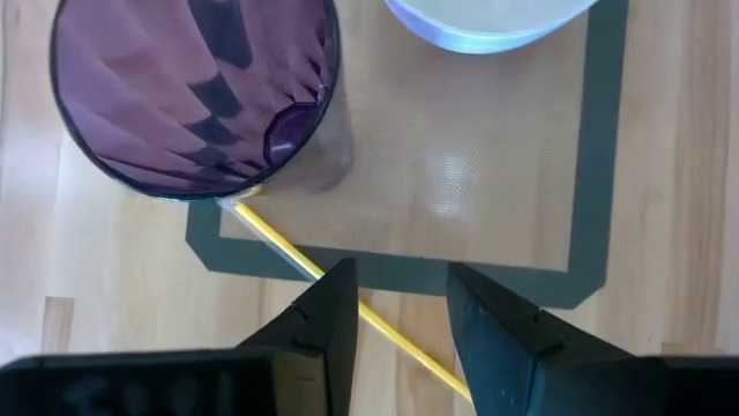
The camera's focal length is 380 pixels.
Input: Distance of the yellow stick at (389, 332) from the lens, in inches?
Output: 12.7in
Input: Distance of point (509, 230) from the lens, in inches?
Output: 12.4in
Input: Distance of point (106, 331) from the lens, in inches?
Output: 13.3in
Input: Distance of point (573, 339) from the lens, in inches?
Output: 2.5in
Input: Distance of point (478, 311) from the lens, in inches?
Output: 3.3in
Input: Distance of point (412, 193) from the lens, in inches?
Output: 12.6in
